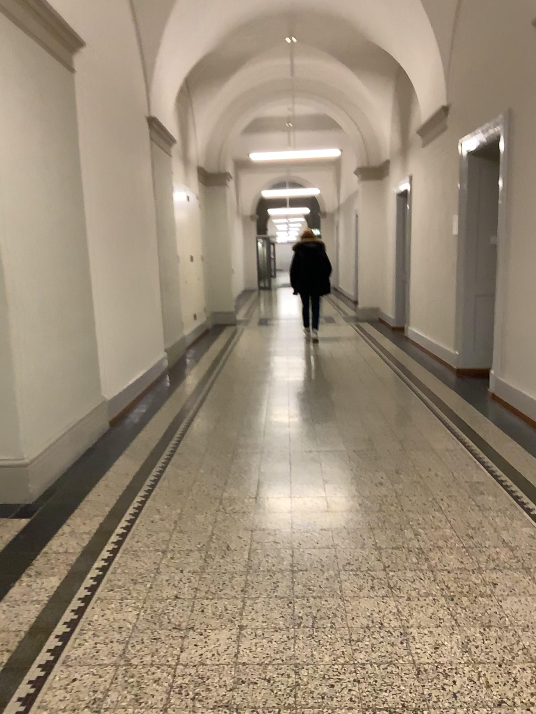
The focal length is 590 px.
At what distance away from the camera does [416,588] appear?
2.44 metres

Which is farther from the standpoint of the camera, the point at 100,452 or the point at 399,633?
the point at 100,452

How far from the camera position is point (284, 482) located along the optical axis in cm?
363

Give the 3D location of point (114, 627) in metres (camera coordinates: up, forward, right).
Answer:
(-1.05, 2.24, -0.58)

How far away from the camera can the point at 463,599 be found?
7.70 ft

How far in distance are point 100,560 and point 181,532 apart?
1.41ft

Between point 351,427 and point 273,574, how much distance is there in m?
2.18

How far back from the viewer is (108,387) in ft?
16.4

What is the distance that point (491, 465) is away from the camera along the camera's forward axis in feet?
12.6

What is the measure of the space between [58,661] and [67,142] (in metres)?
3.45

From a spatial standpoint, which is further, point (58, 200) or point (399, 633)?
point (58, 200)

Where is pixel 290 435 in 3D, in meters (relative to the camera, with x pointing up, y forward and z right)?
(-0.65, 4.48, 0.18)

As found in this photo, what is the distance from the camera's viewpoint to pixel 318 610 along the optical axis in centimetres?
231

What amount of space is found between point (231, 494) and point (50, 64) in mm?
3050

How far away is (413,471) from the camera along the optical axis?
375 centimetres

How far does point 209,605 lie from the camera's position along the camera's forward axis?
2.37 metres

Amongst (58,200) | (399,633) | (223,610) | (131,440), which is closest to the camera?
(399,633)

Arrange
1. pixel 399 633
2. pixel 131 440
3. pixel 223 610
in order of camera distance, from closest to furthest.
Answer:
1. pixel 399 633
2. pixel 223 610
3. pixel 131 440

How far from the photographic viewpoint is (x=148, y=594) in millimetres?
2459

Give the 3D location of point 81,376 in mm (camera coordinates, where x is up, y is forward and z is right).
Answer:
(-203, 4406, -1378)

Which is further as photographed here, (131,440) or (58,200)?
(131,440)

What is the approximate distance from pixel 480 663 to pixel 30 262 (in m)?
3.06

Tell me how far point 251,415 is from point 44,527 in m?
2.17
